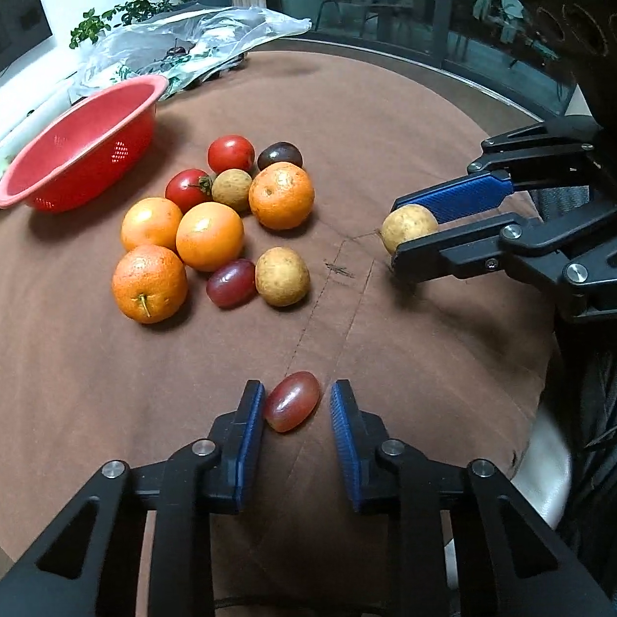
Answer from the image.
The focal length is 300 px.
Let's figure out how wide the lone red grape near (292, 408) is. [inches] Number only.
0.8
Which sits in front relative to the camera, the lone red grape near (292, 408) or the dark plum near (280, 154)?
lone red grape
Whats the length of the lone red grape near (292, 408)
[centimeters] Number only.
3.1
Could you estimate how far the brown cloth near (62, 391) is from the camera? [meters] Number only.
0.153
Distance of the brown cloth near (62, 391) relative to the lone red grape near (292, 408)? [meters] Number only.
0.157
